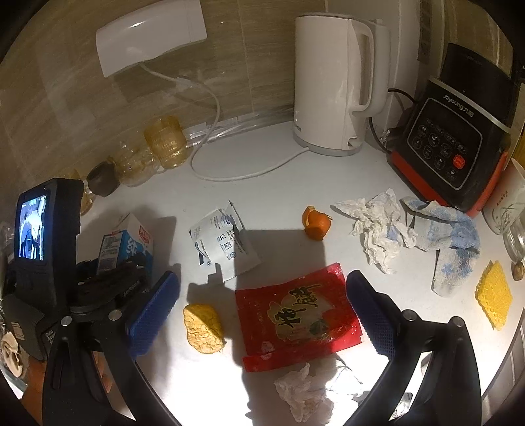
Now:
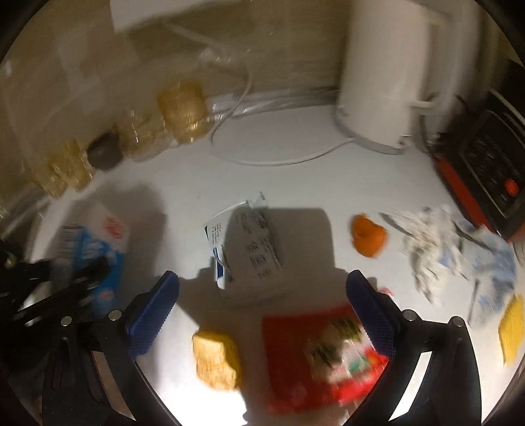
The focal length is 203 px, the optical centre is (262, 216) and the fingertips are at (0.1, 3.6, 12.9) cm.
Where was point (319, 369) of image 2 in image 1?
[283, 330]
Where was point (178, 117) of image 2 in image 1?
[162, 147]
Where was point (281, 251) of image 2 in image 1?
[245, 241]
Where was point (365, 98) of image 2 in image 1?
[312, 112]
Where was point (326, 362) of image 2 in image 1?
[289, 324]
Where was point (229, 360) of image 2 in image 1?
[212, 328]
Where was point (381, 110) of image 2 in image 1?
[326, 119]
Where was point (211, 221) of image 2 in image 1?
[193, 226]
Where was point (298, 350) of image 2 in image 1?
[264, 315]
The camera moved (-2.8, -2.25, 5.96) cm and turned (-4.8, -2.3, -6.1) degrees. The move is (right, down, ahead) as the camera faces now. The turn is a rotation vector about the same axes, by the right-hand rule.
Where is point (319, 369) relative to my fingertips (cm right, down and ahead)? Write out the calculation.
Same point in image 1: (283, 330)
Lens distortion: too large to triangulate
Depth ≈ 11.8 cm
Right of the camera ≈ 4.4 cm
Down from the camera ≈ 11.8 cm
Offset = (right, down, depth) − fingertips = (4.4, 11.8, 11.8) − (0.1, 3.6, 12.9) = (4.3, 8.2, -1.1) cm
Is that point where the fingertips would close? no
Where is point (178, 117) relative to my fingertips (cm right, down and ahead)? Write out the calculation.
Same point in image 1: (162, 147)
Lens distortion: too large to triangulate
Depth ≈ 26.4 cm
Right of the camera ≈ -12.9 cm
Down from the camera ≈ -15.2 cm
Offset = (right, down, depth) − fingertips = (-12.9, -15.2, 26.4) − (0.1, 3.6, 12.9) = (-13.0, -18.8, 13.5) cm
Is that point where the fingertips would close? no
